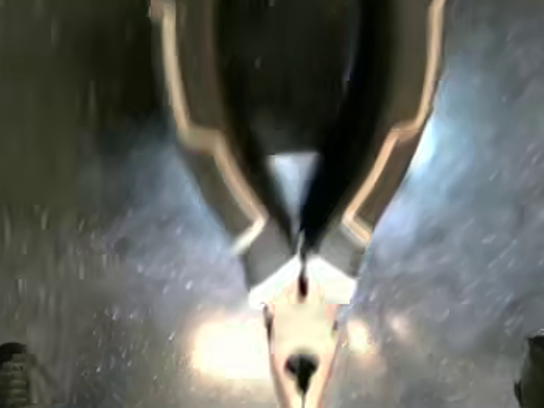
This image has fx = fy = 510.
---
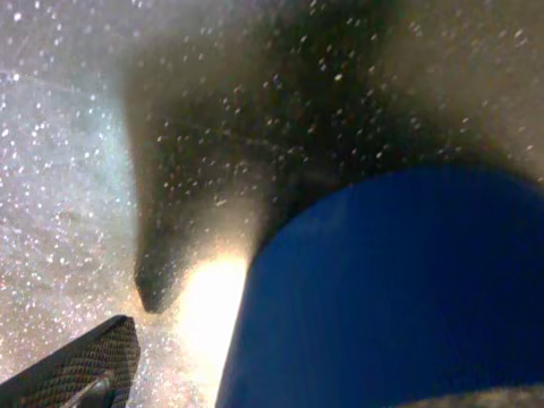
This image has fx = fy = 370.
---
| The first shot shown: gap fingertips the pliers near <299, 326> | 3.5 cm |
